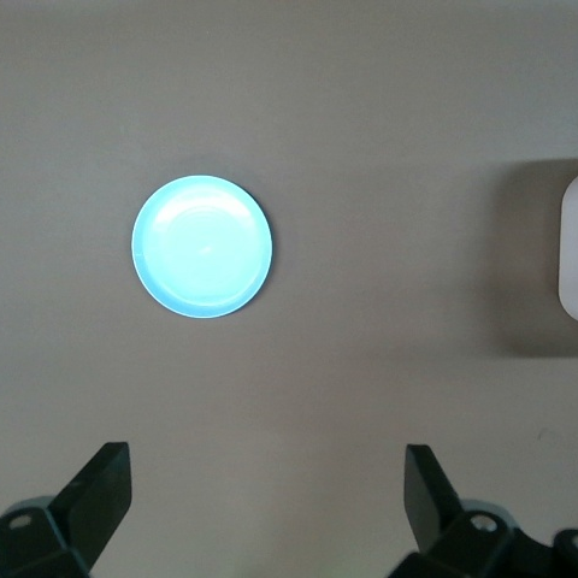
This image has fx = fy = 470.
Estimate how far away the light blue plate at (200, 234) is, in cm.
61.7
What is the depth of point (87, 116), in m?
0.61
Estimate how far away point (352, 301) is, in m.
0.63
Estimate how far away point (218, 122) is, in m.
0.60
